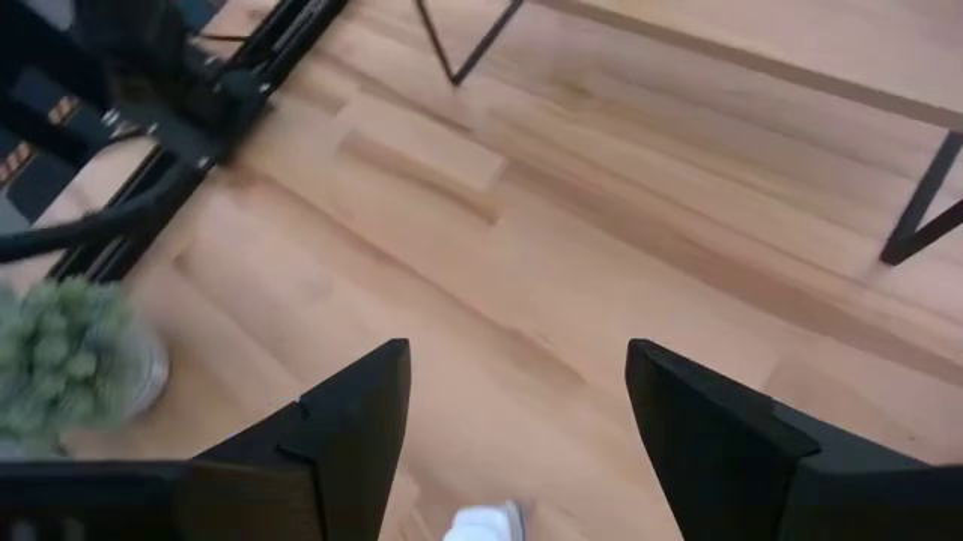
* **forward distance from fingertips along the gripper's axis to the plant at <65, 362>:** 23 cm
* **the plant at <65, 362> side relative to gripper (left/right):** Left
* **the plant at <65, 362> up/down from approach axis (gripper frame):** Down by 14 cm
